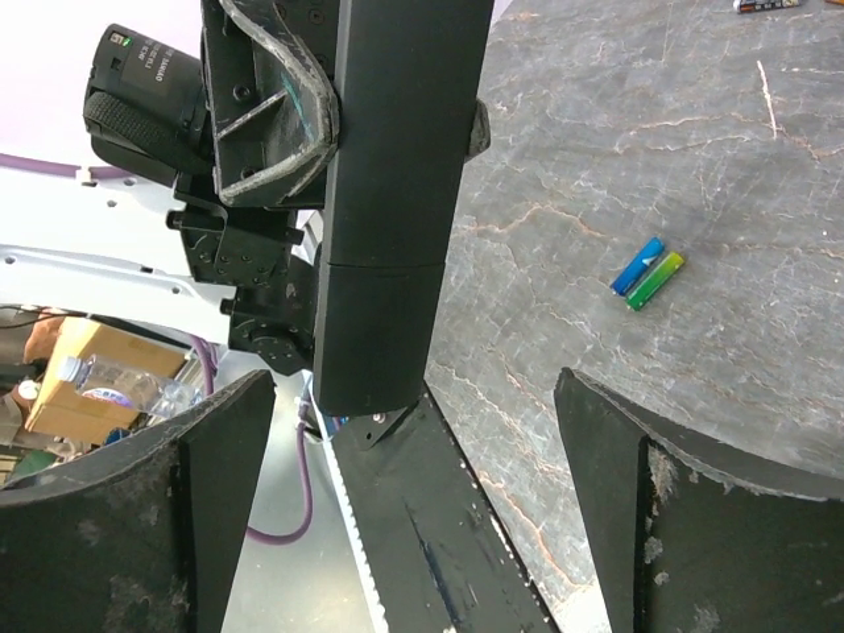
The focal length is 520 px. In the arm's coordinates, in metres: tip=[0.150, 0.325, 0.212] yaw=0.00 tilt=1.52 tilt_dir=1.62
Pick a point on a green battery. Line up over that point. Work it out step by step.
Green battery: pixel (663, 271)
Going straight down, the gripper lands at: (671, 509)
Error right in the picture ≈ 0.039 m
Error up in the picture ≈ 0.135 m
Picture right, in the arm's axes = (cos(yaw), sin(yaw)) = (cos(0.00), sin(0.00)) = (1.000, 0.000)
Picture up, in the arm's axes = (-sin(yaw), cos(yaw)) = (0.000, 1.000)
Move = error right * picture right + error up * picture up = 0.039 * (1.000, 0.000) + 0.135 * (0.000, 1.000) = (0.039, 0.135) m
Goal = tip + move = (0.150, 0.325) + (0.039, 0.135) = (0.189, 0.460) m
Length of the move = sqrt(0.039^2 + 0.135^2) = 0.141 m
Lined up before moving (within 0.02 m)? 0.141 >= 0.02, so no
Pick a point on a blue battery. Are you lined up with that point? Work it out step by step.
Blue battery: pixel (637, 267)
Going straight down, the gripper lands at: (671, 509)
Error right in the picture ≈ 0.025 m, ignoring height (the point only appears left of the landing spot because of the viewpoint)
Error up in the picture ≈ 0.146 m
Picture right, in the arm's axes = (cos(yaw), sin(yaw)) = (cos(0.00), sin(0.00)) = (1.000, 0.000)
Picture up, in the arm's axes = (-sin(yaw), cos(yaw)) = (0.000, 1.000)
Move = error right * picture right + error up * picture up = 0.025 * (1.000, 0.000) + 0.146 * (0.000, 1.000) = (0.025, 0.146) m
Goal = tip + move = (0.150, 0.325) + (0.025, 0.146) = (0.175, 0.471) m
Length of the move = sqrt(0.025^2 + 0.146^2) = 0.148 m
Lined up (within 0.02 m)? 0.148 >= 0.02, so no
